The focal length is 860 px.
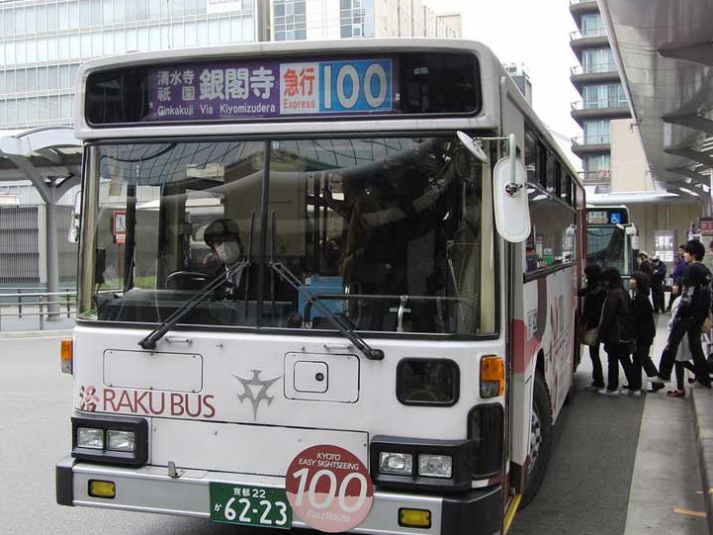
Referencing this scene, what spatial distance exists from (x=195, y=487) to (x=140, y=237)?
1.44m

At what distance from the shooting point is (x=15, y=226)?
90.0 feet

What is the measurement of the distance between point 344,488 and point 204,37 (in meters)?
75.1

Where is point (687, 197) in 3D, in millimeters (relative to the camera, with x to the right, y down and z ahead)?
(16002, -3393, 41898)

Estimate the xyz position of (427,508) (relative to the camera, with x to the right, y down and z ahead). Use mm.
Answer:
(333, 1128, 4022)

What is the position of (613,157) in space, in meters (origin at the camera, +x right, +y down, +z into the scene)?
(15.44, -6.60, 51.99)

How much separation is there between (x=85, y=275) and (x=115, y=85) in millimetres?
1073

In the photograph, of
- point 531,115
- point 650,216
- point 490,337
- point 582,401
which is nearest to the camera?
point 490,337

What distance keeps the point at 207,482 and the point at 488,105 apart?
2.33 m

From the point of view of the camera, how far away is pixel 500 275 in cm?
422

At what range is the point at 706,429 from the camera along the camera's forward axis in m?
7.78

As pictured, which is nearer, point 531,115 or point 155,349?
point 155,349

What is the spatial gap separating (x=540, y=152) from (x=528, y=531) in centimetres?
263

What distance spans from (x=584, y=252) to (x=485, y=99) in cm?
953

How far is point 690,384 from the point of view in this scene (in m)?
10.7

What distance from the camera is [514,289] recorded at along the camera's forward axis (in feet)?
15.5

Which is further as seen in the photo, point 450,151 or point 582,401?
point 582,401

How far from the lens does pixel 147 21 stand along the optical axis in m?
75.9

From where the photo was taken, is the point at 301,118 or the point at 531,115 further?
the point at 531,115

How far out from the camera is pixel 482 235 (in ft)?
13.8

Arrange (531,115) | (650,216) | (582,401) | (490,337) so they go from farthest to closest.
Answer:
(650,216)
(582,401)
(531,115)
(490,337)

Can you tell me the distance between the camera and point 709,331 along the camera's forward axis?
35.9 ft

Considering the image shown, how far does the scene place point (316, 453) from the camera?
4.21 metres
